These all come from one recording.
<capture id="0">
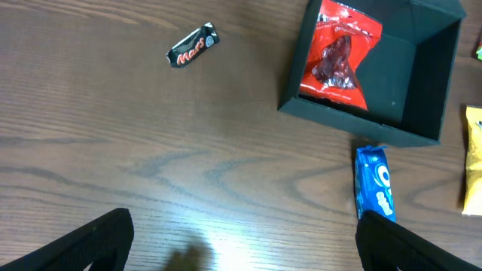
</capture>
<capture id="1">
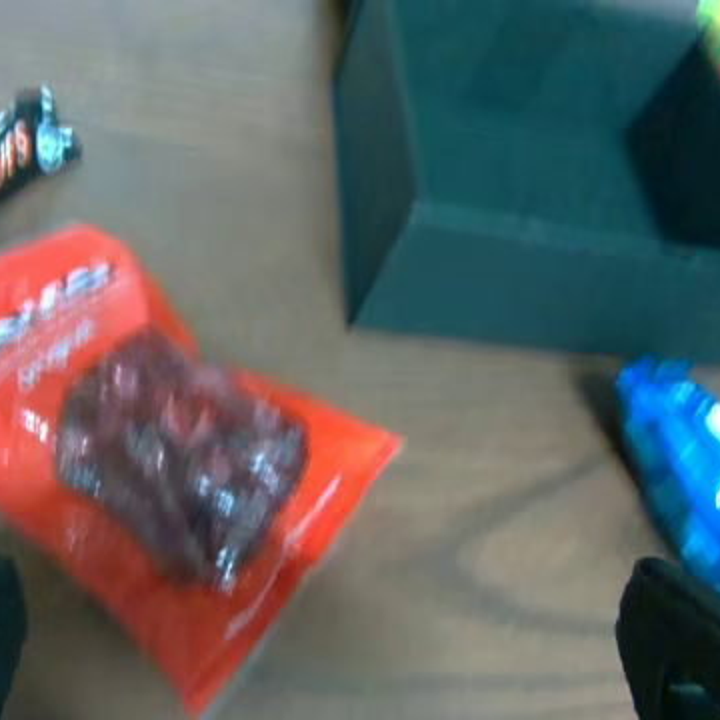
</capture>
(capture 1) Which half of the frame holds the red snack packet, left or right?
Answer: left
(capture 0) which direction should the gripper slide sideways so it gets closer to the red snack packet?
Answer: right
